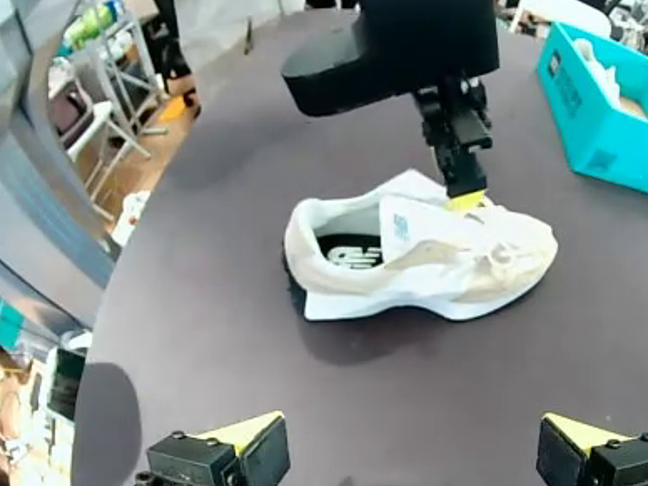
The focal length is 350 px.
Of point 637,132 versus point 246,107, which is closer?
point 637,132

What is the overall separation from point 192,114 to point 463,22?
84.19 inches

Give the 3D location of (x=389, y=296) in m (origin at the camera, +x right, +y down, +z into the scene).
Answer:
(0.060, 0.049, 0.315)

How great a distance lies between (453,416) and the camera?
28.8 centimetres

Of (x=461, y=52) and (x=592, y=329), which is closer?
(x=461, y=52)

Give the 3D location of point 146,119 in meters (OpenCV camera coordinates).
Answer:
(-1.223, -0.834, 2.038)

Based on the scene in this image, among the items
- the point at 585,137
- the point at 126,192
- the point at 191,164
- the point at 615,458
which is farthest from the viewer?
the point at 126,192

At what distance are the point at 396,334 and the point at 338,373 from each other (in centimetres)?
7.2

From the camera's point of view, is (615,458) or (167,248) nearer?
(615,458)

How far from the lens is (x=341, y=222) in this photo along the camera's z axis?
34.7cm

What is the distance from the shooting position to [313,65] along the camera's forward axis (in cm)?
16.9

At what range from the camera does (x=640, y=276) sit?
33.4cm

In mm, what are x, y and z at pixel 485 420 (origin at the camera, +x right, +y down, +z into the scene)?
(149, 170, 281)

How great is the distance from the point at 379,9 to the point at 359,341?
294 mm

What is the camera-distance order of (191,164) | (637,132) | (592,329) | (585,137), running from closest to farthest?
(592,329) < (637,132) < (585,137) < (191,164)

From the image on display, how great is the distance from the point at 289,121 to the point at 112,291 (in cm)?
36.7

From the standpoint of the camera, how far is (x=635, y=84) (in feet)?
1.74

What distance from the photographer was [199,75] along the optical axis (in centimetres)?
97.3

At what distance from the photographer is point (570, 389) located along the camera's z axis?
0.912 feet

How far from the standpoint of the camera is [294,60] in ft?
0.61

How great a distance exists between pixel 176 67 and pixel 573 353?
1.98 m

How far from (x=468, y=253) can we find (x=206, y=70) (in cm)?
99.4

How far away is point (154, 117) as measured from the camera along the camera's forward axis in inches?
80.04
